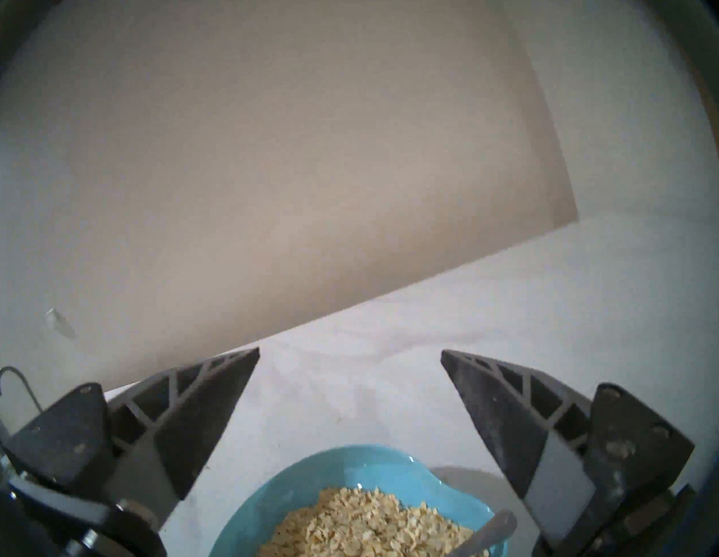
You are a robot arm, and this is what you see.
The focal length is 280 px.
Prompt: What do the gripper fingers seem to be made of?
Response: plastic

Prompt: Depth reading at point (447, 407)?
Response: The distance from the camera to point (447, 407) comes out to 0.327 m.

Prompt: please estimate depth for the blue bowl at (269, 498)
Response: The distance from the camera to the blue bowl at (269, 498) comes out to 0.236 m.

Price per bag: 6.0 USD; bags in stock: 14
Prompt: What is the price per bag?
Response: 6.0 USD

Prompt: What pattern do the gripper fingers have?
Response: open ribbed cutouts

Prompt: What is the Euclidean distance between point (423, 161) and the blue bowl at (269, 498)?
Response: The blue bowl at (269, 498) lies at a distance from point (423, 161) of about 0.895 m.

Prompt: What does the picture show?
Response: A robot gripper's two dark fingers are open above a pale surface, with a blue bowl of oats and a utensil handle at the bottom.

